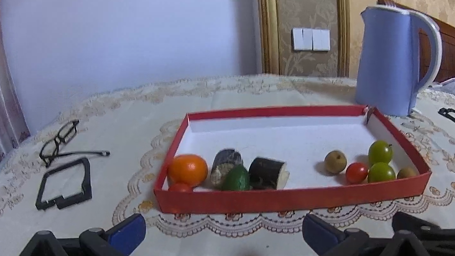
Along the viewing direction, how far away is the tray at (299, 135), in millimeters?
Approximately 349 mm.
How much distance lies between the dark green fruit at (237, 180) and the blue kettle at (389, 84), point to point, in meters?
Estimated: 0.395 m.
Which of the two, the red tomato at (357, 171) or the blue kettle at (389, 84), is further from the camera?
That would be the blue kettle.
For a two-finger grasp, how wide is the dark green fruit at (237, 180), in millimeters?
I'd estimate 23 mm.
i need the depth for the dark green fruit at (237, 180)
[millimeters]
I'd estimate 229 mm.
